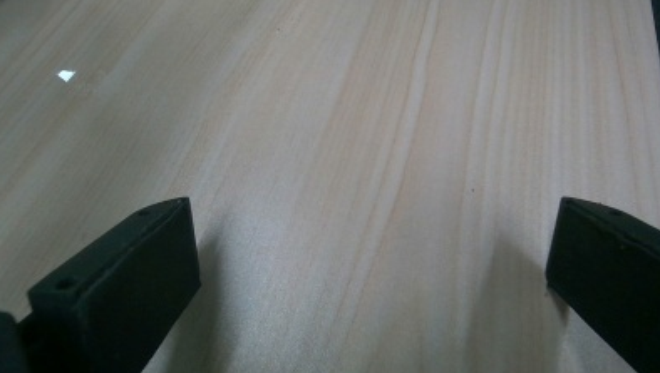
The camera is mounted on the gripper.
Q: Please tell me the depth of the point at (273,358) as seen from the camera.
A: It's about 8.9 cm away.
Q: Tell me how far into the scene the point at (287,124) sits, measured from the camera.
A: About 12.1 cm from the camera.
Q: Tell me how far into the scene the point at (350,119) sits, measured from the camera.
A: Roughly 12.2 cm from the viewpoint.
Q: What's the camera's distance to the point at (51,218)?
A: Roughly 10.6 cm.
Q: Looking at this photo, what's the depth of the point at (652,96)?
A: The point at (652,96) sits about 12.6 cm away.
